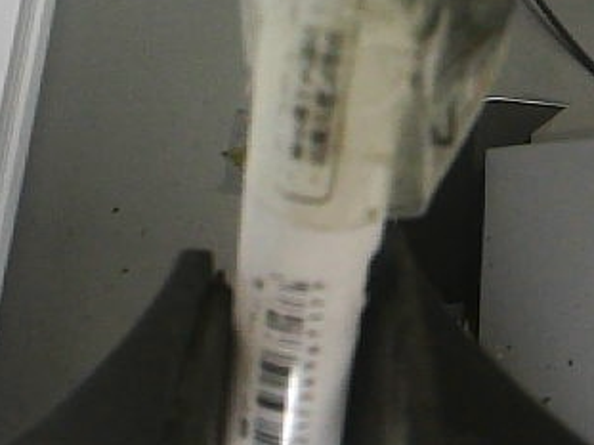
> Which object, pixel (381, 388) or pixel (524, 41), has more distance to the camera?
Pixel (524, 41)
> For this image, determine the depth of pixel (239, 262).
4.0 inches
> Farther one, pixel (161, 424) or pixel (174, 239)?
Pixel (174, 239)
> Distance from pixel (482, 4) to pixel (381, 388)?
1.6 inches
> Quick one: depth of pixel (300, 102)?
3.5 inches
> I'd like the distance from the camera to pixel (482, 4).
3.4 inches
> Length of the straight line joining pixel (161, 424) and pixel (239, 262)?
1.0 inches
